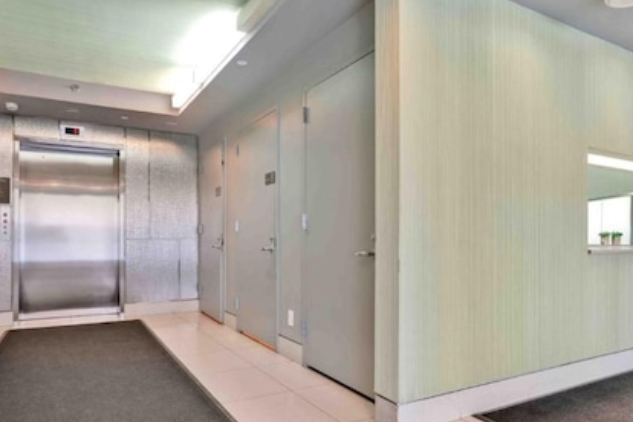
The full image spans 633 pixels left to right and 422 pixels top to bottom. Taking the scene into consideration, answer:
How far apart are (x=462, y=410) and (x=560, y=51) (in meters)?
2.70

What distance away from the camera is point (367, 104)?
119 inches

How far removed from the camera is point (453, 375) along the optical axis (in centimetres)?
265

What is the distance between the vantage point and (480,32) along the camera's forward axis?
2910 mm

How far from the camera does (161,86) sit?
535cm

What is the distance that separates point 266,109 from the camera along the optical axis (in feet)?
14.7

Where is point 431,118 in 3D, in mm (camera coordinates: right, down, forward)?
(696, -553, 2657)

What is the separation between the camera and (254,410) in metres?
2.75

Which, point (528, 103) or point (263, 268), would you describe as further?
point (263, 268)

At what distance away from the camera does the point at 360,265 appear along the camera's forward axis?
3044 mm

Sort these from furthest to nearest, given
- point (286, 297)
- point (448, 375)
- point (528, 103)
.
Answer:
point (286, 297) > point (528, 103) > point (448, 375)

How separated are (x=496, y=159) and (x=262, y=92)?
2.56m

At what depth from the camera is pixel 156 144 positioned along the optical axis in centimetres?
636

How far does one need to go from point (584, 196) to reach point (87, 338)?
16.5 ft

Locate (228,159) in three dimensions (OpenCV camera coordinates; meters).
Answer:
(-1.10, -0.63, 5.45)

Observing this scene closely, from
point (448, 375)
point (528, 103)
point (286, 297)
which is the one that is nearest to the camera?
point (448, 375)

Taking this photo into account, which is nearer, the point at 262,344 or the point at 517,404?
the point at 517,404

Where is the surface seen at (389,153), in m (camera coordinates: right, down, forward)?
(0.43, -0.34, 2.61)

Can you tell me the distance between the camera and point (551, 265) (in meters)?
3.17

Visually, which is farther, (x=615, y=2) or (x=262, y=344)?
(x=262, y=344)

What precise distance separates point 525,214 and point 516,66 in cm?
103

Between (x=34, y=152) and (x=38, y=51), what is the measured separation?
1908 mm

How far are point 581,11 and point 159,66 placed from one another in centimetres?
388
